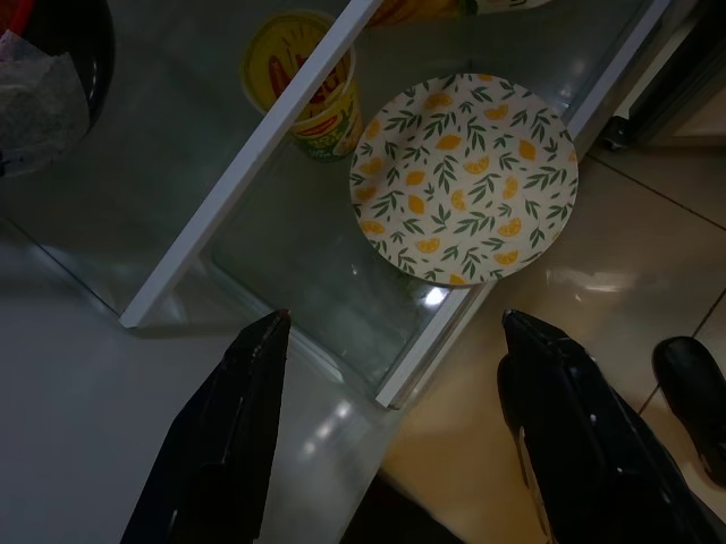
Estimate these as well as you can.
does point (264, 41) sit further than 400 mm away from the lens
No.

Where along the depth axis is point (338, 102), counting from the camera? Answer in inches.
Roughly 10.8 in.

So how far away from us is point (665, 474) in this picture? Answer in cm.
Roughly 6.5 cm.

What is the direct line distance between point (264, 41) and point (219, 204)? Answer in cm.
Roughly 13.4 cm.

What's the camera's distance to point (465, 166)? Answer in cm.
Roughly 27.1 cm.

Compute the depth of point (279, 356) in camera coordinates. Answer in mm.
Roughly 100 mm.

